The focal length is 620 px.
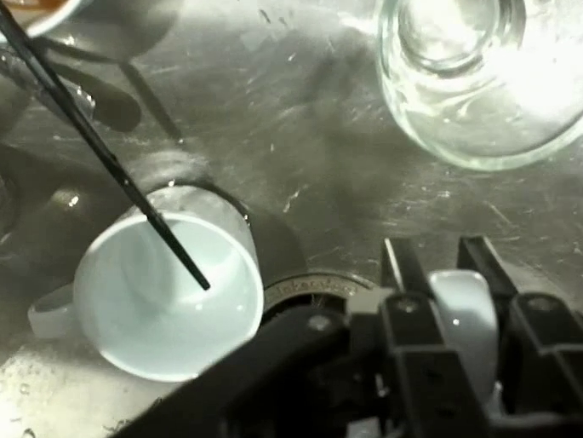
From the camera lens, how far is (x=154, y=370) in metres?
0.310

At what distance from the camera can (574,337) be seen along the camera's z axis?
0.113 m

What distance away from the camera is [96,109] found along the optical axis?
33.7 cm

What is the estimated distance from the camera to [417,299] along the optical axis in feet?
0.411

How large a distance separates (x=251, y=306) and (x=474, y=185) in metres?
0.147

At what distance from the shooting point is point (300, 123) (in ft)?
1.115

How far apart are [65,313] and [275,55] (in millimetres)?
165

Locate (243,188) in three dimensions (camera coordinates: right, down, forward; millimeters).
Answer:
(-26, -17, 354)

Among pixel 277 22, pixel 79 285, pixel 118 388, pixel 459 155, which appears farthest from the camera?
pixel 118 388

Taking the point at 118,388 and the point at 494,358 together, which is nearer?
the point at 494,358

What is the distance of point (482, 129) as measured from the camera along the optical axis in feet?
0.807

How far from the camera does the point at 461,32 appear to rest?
11.96 inches

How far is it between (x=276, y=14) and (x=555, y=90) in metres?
0.147

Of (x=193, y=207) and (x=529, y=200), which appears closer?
(x=193, y=207)

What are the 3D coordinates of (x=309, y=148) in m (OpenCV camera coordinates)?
(0.010, -0.039, 0.345)

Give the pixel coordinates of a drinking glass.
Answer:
(504, 42)

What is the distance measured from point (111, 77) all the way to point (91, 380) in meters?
0.185

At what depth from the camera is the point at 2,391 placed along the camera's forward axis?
0.393 m
